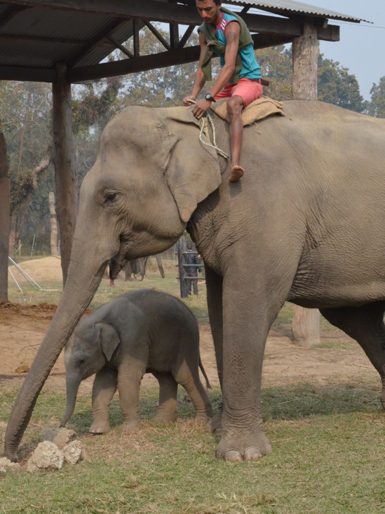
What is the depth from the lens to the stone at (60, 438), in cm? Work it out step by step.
Edges: (41, 434), (76, 434)
Actual size parallel to the image plane ≈ 22.6 cm
Size in pixels = 76 - 41 = 35 px
Focal length ≈ 760 px
Distance from the camera = focal length * actual size / size in pixels = 760 * 22.6 / 35 = 490.7 cm
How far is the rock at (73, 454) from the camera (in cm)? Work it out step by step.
Edges: (72, 441), (72, 465)
Actual size parallel to the image plane ≈ 14.5 cm
Size in pixels = 465 - 441 = 24 px
Distance from the camera = focal length * actual size / size in pixels = 760 * 14.5 / 24 = 459.2 cm
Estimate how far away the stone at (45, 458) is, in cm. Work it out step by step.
Edges: (28, 460), (63, 460)
Actual size parallel to the image plane ≈ 20.6 cm
Size in pixels = 63 - 28 = 35 px
Distance from the camera = focal length * actual size / size in pixels = 760 * 20.6 / 35 = 447.3 cm
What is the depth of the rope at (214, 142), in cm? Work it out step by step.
Edges: (206, 113), (227, 159)
Actual size parallel to the image plane ≈ 32.0 cm
Size in pixels = sqrt((227 - 206)^2 + (159 - 113)^2) = 51 px
Distance from the camera = focal length * actual size / size in pixels = 760 * 32.0 / 51 = 476.9 cm
